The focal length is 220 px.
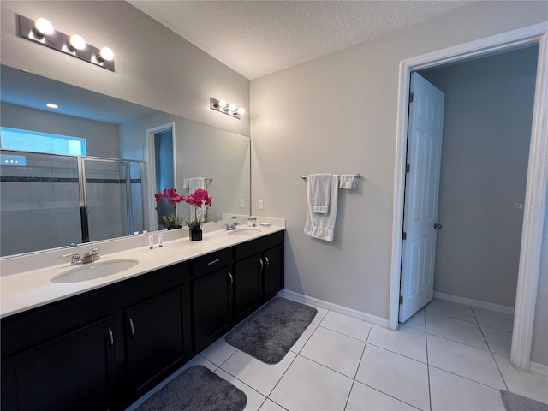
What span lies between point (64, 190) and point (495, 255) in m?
3.87

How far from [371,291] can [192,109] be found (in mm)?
2540

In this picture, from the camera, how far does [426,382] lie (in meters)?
1.54

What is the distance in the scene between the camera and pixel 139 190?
1847mm

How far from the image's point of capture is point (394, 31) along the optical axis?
1.95 metres

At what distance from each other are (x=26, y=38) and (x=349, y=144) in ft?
7.83

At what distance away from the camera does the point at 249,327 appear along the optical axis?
84.4 inches

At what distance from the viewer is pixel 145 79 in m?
1.84

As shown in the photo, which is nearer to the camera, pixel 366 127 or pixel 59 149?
pixel 59 149

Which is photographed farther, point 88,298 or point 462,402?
point 462,402

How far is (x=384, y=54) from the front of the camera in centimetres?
202

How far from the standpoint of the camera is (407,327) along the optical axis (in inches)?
84.5

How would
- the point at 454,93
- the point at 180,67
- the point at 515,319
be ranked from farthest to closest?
1. the point at 454,93
2. the point at 180,67
3. the point at 515,319

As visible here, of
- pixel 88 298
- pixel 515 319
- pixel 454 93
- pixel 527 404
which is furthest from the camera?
pixel 454 93

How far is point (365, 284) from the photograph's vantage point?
7.36ft

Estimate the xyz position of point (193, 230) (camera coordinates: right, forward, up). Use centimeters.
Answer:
(-75, 209, -24)

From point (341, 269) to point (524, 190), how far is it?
1947 millimetres

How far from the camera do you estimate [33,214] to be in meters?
1.34

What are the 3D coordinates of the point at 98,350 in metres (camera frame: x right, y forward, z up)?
(-0.91, 1.16, -0.75)

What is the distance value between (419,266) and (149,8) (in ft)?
10.9

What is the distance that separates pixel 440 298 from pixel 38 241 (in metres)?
3.76

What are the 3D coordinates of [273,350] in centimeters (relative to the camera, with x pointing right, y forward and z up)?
(0, 185, -120)

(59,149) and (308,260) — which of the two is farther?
(308,260)
